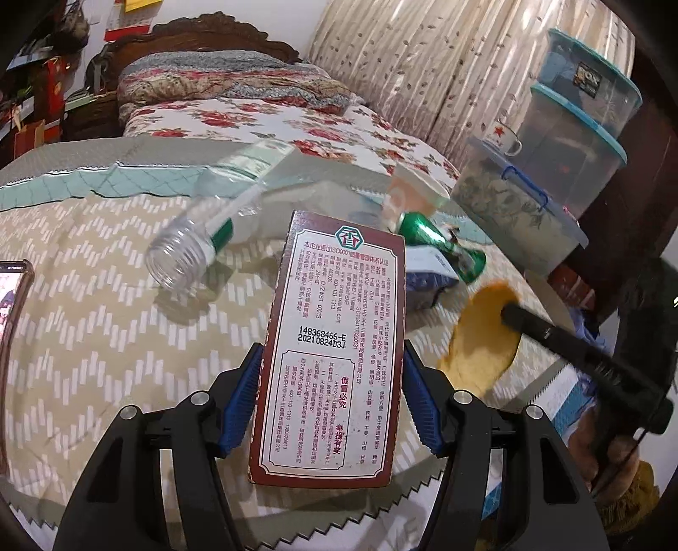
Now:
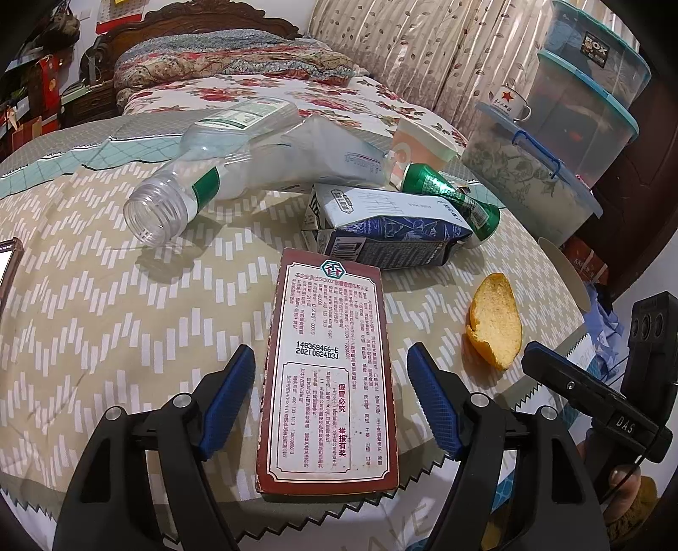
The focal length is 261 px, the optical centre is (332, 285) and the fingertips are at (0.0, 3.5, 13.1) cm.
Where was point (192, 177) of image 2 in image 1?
[208, 226]
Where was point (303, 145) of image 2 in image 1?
[310, 203]
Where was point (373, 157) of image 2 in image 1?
[372, 212]
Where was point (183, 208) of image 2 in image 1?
[202, 256]
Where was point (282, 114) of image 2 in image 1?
[288, 161]
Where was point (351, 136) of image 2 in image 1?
[354, 194]
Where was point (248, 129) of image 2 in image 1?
[260, 180]
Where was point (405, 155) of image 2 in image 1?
[400, 200]
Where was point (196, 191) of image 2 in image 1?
[213, 240]
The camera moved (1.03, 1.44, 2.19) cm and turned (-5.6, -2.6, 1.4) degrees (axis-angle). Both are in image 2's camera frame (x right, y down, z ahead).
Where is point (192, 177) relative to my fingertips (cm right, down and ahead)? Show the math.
In image 1: (208, 226)
Lens distortion: too large to triangulate
Depth ≈ 12.7 cm
Right of the camera ≈ -8.2 cm
Down from the camera ≈ -6.3 cm
Offset = (right, down, depth) - fingertips = (-8.2, -6.3, 12.7) - (0.0, 3.5, 13.1) = (-8.2, -9.8, -0.4) cm
Between the fingers? no
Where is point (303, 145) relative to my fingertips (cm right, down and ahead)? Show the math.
In image 1: (310, 203)
Lens distortion: too large to triangulate
Depth ≈ 12.3 cm
Right of the camera ≈ -1.5 cm
Down from the camera ≈ -7.4 cm
Offset = (right, down, depth) - fingertips = (-1.5, -7.4, 12.3) - (0.0, 3.5, 13.1) = (-1.5, -10.9, -0.8) cm
Between the fingers? no
